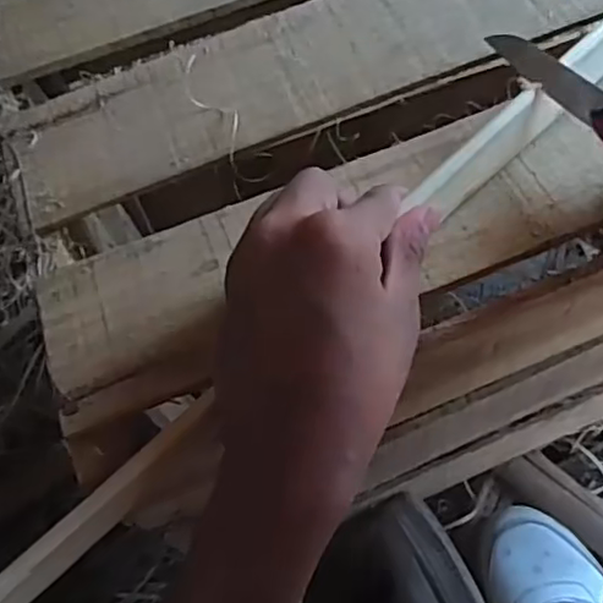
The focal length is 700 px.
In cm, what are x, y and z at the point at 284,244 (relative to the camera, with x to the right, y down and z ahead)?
(-0.6, -2.2, 26.2)

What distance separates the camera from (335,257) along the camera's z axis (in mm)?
256

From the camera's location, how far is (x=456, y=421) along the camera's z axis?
1.489 ft

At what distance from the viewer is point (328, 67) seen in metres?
0.40

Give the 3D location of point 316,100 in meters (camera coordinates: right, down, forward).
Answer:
(0.009, -0.114, 0.394)

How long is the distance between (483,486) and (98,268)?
41.8 cm

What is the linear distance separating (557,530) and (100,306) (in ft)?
1.42

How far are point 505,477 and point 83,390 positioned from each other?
42.8 centimetres

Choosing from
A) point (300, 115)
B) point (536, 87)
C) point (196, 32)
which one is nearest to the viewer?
point (536, 87)

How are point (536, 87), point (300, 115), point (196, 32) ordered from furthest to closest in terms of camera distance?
point (196, 32), point (300, 115), point (536, 87)

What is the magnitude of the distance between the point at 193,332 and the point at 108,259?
6.3cm

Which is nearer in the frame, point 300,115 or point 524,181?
point 524,181

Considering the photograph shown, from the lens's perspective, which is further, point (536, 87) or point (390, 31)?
point (390, 31)

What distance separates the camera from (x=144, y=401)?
1.087 ft

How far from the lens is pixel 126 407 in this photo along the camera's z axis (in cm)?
33.0

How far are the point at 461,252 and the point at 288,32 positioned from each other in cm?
18.3

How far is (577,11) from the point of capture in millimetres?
397

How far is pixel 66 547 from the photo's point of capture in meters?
0.29

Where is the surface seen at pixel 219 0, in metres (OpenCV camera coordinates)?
(-0.051, -0.192, 0.447)

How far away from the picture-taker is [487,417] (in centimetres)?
48.4

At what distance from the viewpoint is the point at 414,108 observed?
69.9 cm

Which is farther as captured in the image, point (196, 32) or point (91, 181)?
point (196, 32)

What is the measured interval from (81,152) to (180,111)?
0.198 feet
